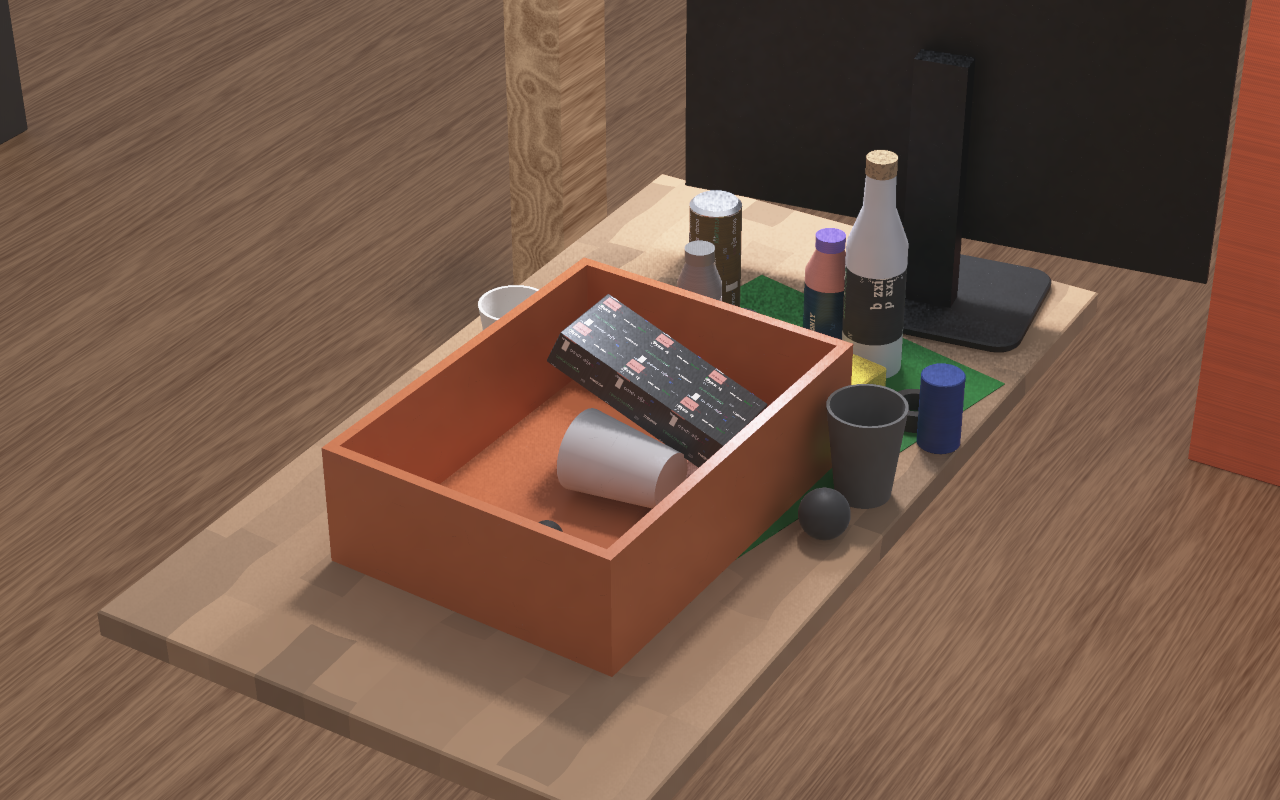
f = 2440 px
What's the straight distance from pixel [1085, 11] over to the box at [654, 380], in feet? 1.8
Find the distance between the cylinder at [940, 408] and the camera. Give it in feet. 7.5
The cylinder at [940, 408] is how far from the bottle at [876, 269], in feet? 0.5
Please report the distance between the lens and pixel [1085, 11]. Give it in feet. 7.6
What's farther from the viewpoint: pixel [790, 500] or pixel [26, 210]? pixel [26, 210]
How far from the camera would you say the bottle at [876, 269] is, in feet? 7.7
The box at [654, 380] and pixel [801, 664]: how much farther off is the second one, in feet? 4.2
